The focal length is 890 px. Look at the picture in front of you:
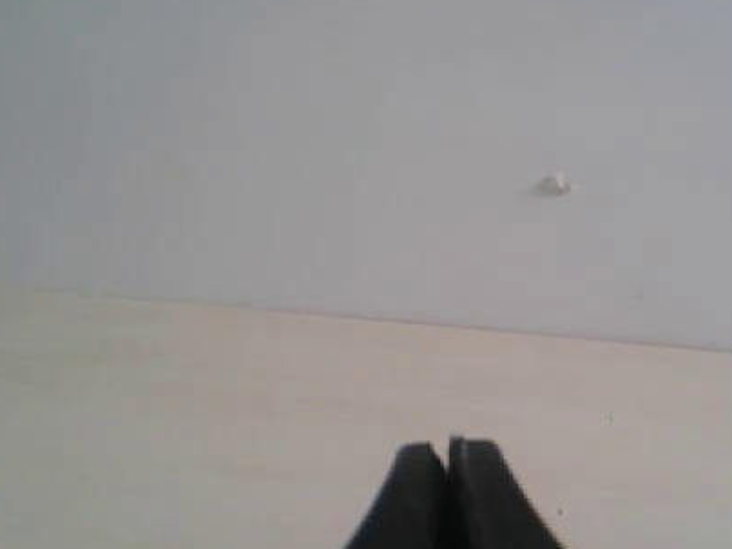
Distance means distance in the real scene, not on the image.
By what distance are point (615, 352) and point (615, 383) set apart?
52 millimetres

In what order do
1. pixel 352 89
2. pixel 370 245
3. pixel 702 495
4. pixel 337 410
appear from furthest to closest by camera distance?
1. pixel 370 245
2. pixel 352 89
3. pixel 337 410
4. pixel 702 495

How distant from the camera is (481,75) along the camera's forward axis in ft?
2.01

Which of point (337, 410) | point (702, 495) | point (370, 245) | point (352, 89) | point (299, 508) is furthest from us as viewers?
point (370, 245)

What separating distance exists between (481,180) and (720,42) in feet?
0.62

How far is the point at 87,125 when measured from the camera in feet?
2.07

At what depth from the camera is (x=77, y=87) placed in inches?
24.36

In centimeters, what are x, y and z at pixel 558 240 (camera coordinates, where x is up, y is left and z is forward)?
(2.6, -14.7, 67.0)

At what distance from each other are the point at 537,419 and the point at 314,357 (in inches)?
6.41

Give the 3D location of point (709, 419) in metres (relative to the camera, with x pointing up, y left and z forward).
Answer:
(-0.101, -0.239, 0.608)

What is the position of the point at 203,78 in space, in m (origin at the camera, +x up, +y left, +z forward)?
(0.132, 0.109, 0.615)

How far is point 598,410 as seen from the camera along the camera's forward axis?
0.60 meters

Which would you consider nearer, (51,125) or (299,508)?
(299,508)

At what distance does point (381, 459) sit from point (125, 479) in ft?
0.47

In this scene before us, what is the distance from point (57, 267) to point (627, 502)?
1.431ft

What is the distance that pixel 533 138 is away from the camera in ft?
2.08

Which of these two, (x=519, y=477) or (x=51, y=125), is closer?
(x=519, y=477)

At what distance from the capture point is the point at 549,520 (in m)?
0.49

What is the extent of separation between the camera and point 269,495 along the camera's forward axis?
49.0 cm

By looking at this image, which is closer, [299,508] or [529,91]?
[299,508]

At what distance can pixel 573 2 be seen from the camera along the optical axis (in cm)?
59.1

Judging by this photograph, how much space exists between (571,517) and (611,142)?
279 mm

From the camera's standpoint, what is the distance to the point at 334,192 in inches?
25.68
